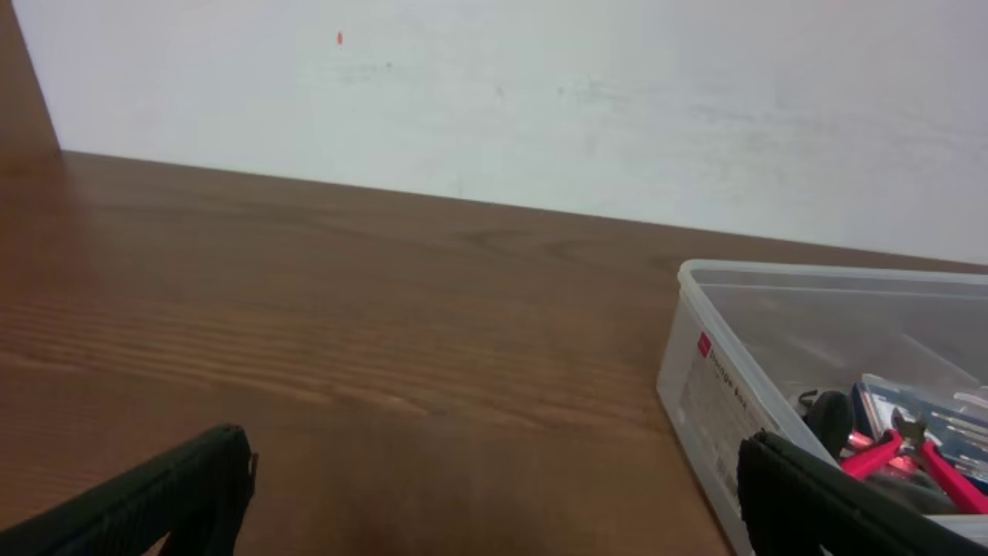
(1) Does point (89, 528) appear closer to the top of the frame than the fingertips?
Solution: No.
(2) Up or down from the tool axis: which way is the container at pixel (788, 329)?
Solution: Go down.
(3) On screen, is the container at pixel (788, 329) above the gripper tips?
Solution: Yes.
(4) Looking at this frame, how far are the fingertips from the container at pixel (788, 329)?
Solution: My estimate: 0.342 meters.
